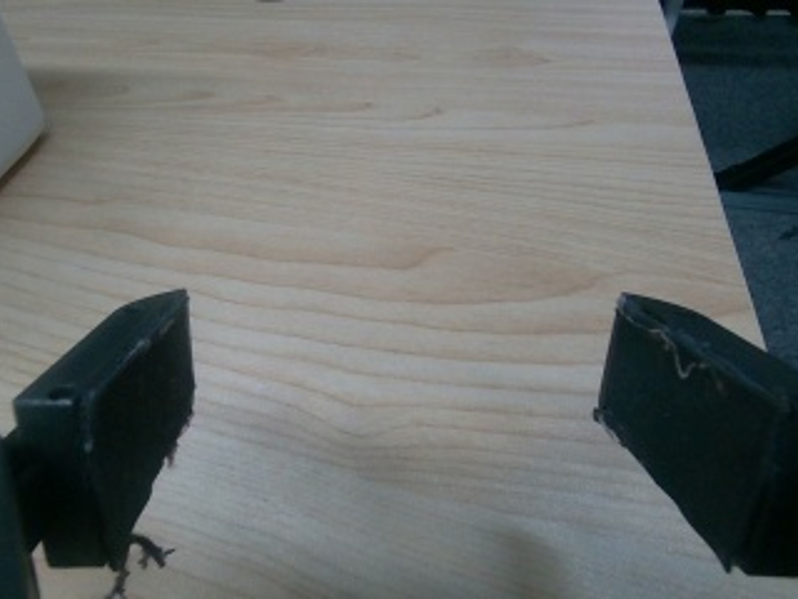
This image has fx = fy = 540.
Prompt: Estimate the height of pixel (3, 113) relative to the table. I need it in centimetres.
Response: 2.5

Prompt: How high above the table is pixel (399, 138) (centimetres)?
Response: 0.0

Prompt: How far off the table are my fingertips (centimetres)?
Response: 3.4

